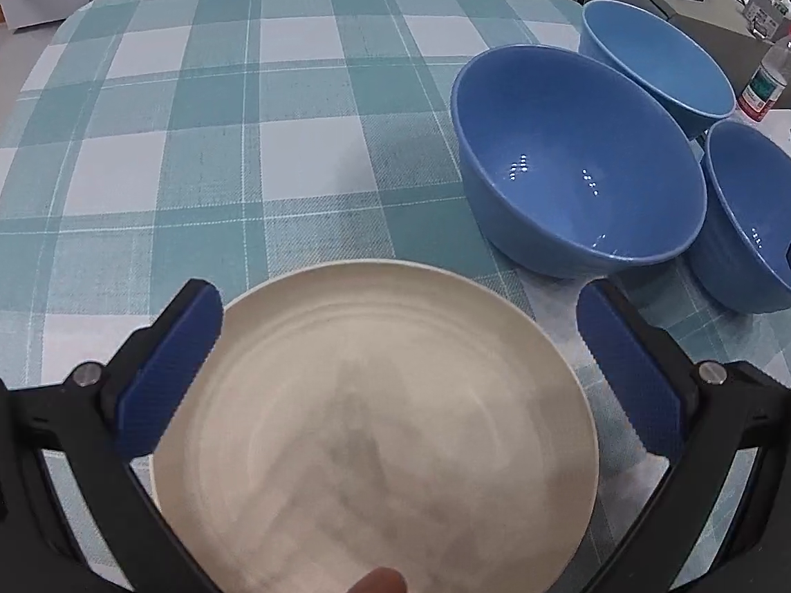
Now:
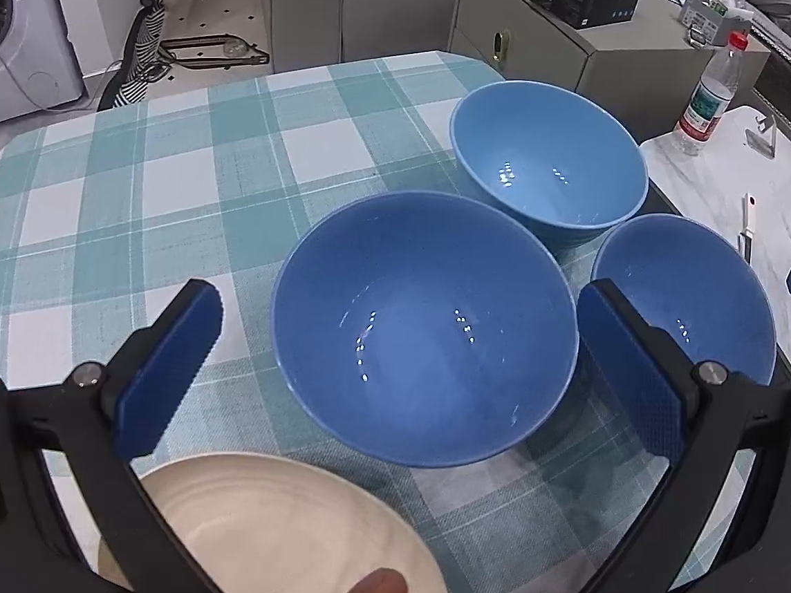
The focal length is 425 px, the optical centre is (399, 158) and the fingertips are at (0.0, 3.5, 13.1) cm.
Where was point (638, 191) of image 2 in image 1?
[728, 106]
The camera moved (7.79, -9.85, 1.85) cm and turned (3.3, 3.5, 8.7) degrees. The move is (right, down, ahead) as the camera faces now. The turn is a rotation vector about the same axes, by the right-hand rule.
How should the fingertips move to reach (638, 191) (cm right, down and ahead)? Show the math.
Same point in image 1: (728, 106)
Lens distortion: too large to triangulate
Estimated depth ≈ 29.5 cm
Right of the camera ≈ 18.7 cm
Down from the camera ≈ 2.6 cm
From the fingertips = (right, down, depth) - fingertips = (18.7, 2.6, 29.5) - (0.0, 3.5, 13.1) = (18.7, -0.9, 16.4) cm
If I closed now, would that point be between the fingertips? no
